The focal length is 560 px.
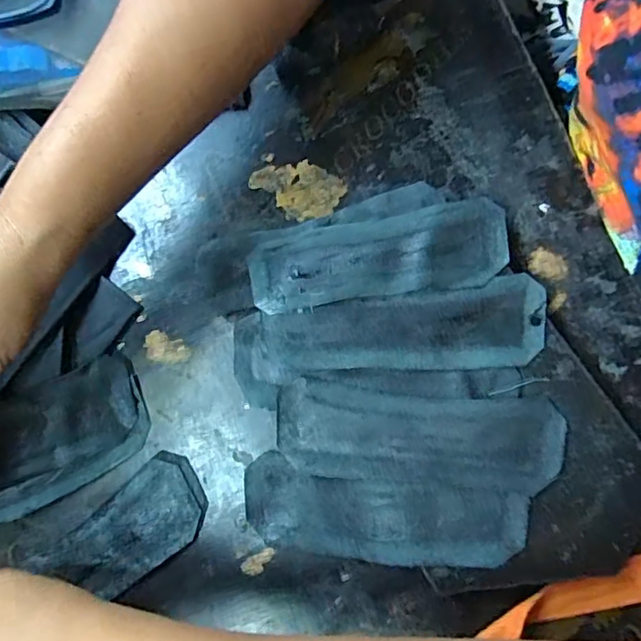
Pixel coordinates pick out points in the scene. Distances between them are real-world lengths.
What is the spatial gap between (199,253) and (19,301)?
12.6 cm

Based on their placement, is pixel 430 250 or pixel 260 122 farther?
pixel 260 122

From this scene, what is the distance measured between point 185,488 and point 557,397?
8.53 inches

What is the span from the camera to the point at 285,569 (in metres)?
0.317

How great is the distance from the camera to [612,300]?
321 millimetres

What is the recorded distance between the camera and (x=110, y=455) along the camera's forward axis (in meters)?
0.332

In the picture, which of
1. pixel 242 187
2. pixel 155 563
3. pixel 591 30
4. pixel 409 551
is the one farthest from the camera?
pixel 242 187

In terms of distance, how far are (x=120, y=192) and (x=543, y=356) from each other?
23.2 centimetres

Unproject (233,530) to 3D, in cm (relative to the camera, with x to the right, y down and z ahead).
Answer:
(-5.1, 12.2, 32.4)

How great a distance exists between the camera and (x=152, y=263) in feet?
1.176

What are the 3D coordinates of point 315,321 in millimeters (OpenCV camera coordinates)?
(-3, 1, 308)

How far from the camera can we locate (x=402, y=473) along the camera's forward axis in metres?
0.295

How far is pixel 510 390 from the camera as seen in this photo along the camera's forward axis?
11.62 inches

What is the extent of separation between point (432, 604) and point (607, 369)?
0.164m

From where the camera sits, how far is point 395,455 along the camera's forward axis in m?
0.296

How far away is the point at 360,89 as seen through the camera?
0.364m

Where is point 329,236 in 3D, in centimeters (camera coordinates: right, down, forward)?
(0.5, -4.8, 32.0)

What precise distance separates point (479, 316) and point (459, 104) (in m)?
0.142

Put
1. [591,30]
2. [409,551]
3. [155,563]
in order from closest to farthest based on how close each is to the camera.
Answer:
[591,30] → [409,551] → [155,563]

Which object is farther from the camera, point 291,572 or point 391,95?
point 391,95

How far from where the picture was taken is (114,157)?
0.256 metres

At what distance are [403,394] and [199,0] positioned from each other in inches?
8.43
